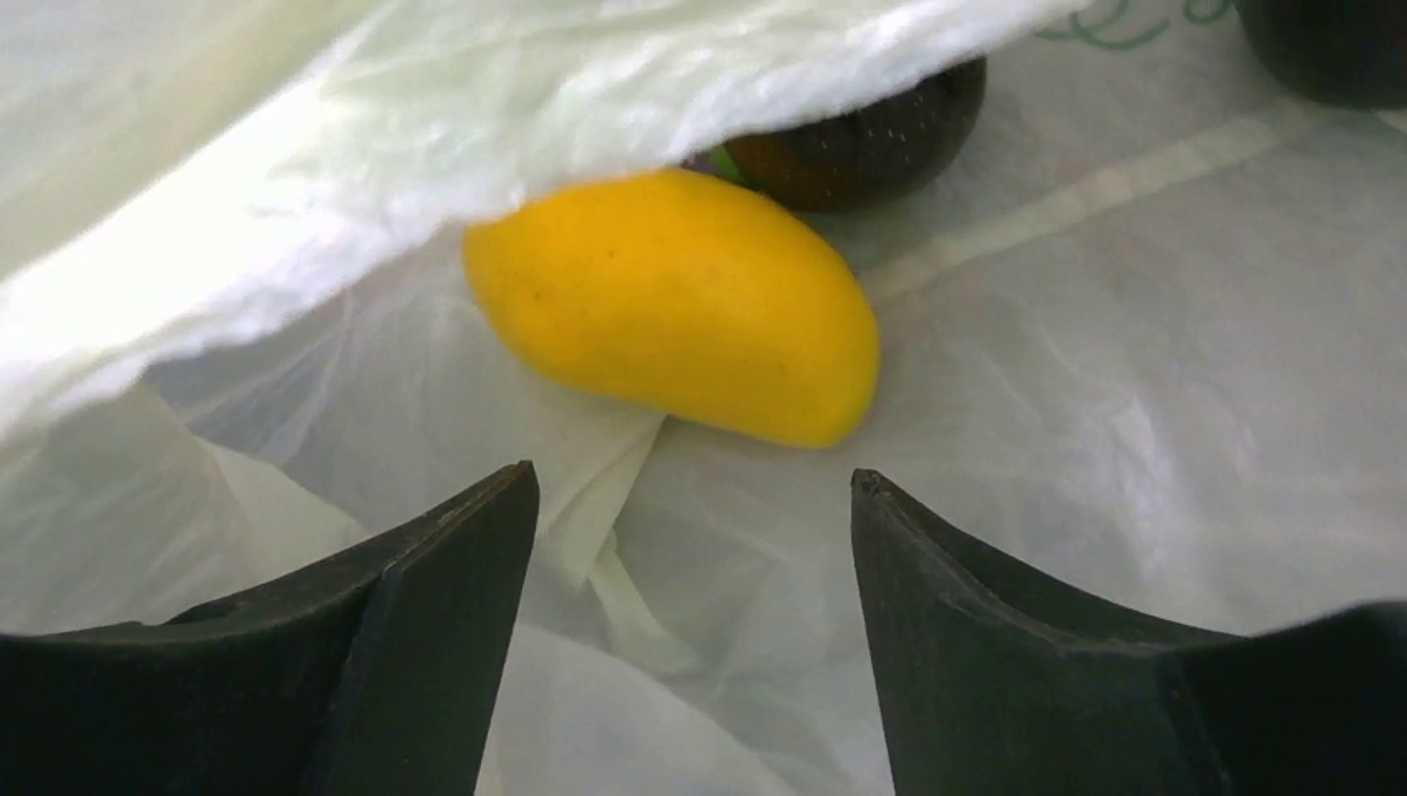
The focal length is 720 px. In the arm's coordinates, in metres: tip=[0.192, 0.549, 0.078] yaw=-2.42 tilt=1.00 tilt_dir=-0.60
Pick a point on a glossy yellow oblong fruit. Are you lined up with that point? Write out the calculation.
Glossy yellow oblong fruit: at (672, 307)
Where the gripper would land if it went straight down: (772, 476)
Offset right in the picture ~ -0.009 m
Offset up in the picture ~ 0.040 m
Picture right, in the arm's axes = (cos(yaw), sin(yaw)) = (cos(-2.42), sin(-2.42)) = (-0.751, -0.661)
Picture up, in the arm's axes = (-sin(yaw), cos(yaw)) = (0.661, -0.751)
Move = offset right * picture right + offset up * picture up = -0.009 * (-0.751, -0.661) + 0.040 * (0.661, -0.751) = (0.033, -0.024) m
Target = tip + move = (0.192, 0.549) + (0.033, -0.024) = (0.225, 0.525) m
Distance to move = sqrt(0.033**2 + (-0.024)**2) = 0.041 m
Lined up (within 0.02 m)? 0.041 >= 0.02, so no
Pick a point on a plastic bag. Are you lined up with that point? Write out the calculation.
Plastic bag: at (1079, 431)
Where the gripper would land if it went straight down: (772, 476)
Offset right in the picture ~ 0.079 m
Offset up in the picture ~ 0.011 m
Picture right, in the arm's axes = (cos(yaw), sin(yaw)) = (cos(-2.42), sin(-2.42)) = (-0.751, -0.661)
Picture up, in the arm's axes = (-sin(yaw), cos(yaw)) = (0.661, -0.751)
Move = offset right * picture right + offset up * picture up = 0.079 * (-0.751, -0.661) + 0.011 * (0.661, -0.751) = (-0.052, -0.060) m
Target = tip + move = (0.192, 0.549) + (-0.052, -0.060) = (0.140, 0.489) m
Distance to move = sqrt((-0.052)**2 + (-0.060)**2) = 0.079 m
Lined up (within 0.02 m)? 0.079 >= 0.02, so no
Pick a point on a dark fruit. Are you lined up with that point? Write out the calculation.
Dark fruit: at (855, 141)
Where the gripper would land if it went straight down: (772, 476)
Offset right in the picture ~ 0.030 m
Offset up in the picture ~ 0.083 m
Picture right, in the arm's axes = (cos(yaw), sin(yaw)) = (cos(-2.42), sin(-2.42)) = (-0.751, -0.661)
Picture up, in the arm's axes = (-sin(yaw), cos(yaw)) = (0.661, -0.751)
Move = offset right * picture right + offset up * picture up = 0.030 * (-0.751, -0.661) + 0.083 * (0.661, -0.751) = (0.032, -0.082) m
Target = tip + move = (0.192, 0.549) + (0.032, -0.082) = (0.224, 0.467) m
Distance to move = sqrt(0.032**2 + (-0.082)**2) = 0.088 m
Lined up (within 0.02 m)? 0.088 >= 0.02, so no
